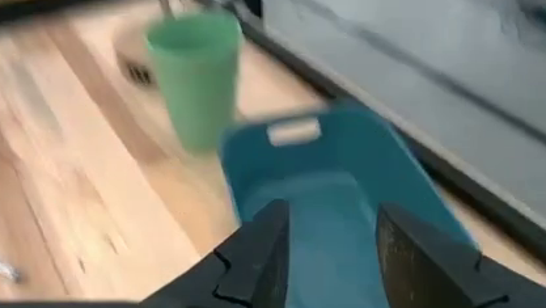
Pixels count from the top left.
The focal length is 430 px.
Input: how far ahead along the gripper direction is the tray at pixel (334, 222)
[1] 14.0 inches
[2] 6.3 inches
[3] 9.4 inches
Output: [3] 9.4 inches
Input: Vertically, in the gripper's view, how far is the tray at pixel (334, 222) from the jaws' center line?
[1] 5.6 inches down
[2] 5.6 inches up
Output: [1] 5.6 inches down
